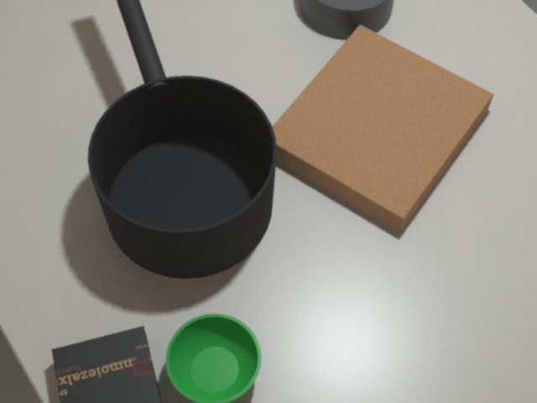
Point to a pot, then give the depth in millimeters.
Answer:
(182, 167), 907 millimeters

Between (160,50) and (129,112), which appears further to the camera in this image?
(160,50)

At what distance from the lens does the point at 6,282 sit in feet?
2.770

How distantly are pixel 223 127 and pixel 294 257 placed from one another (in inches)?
5.99

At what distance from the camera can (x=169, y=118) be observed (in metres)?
0.899

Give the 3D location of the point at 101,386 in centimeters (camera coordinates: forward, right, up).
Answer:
(76.7, -14.2, -15.8)

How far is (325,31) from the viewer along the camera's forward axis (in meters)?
0.998

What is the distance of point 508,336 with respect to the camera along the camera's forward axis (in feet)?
2.695

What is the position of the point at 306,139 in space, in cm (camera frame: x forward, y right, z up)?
(89.7, 3.8, 6.2)

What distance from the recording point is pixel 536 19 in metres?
1.019

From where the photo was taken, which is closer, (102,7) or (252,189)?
(252,189)

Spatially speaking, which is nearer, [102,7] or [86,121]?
[86,121]

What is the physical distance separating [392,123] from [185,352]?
310 mm

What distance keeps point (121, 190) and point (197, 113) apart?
10.7cm

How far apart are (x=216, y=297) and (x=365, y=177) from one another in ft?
0.610

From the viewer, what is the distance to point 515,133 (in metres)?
0.938

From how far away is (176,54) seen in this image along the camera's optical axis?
3.241 ft

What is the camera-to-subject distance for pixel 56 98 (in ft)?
3.134

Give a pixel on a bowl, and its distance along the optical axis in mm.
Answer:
(213, 358), 803 mm
